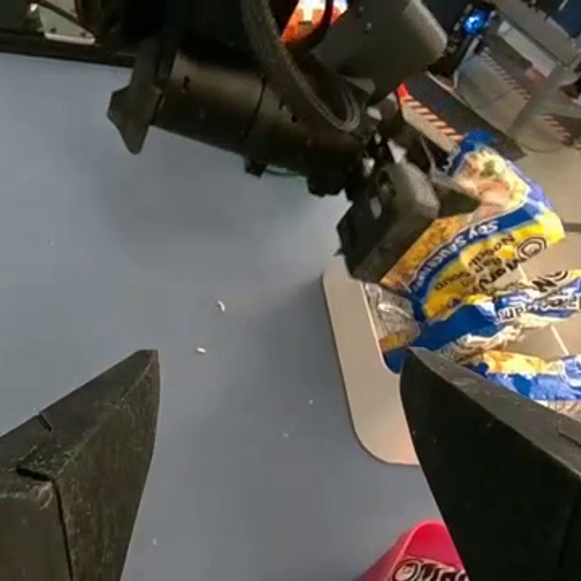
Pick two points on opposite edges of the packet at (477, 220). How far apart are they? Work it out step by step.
Physical size: about 9.1 cm
Edges: (405, 290), (524, 176)
Size in the image = sqrt((524 - 405)^2 + (290 - 176)^2) = 165 px
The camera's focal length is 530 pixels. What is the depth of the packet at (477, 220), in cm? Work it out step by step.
Depth = focal length * physical size / size in the image = 530 * 9.1 / 165 = 29.2 cm
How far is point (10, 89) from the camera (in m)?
0.487
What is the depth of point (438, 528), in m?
0.260
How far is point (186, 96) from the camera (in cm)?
25.6
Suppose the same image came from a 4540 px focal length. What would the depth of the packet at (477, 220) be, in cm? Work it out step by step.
Depth = focal length * physical size / size in the image = 4540 * 9.1 / 165 = 250.4 cm
